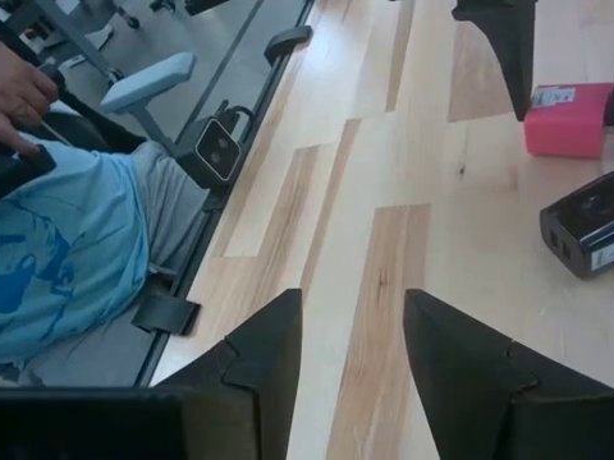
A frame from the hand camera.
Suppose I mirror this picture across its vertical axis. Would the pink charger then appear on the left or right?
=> left
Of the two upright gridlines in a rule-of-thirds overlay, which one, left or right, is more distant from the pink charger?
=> left
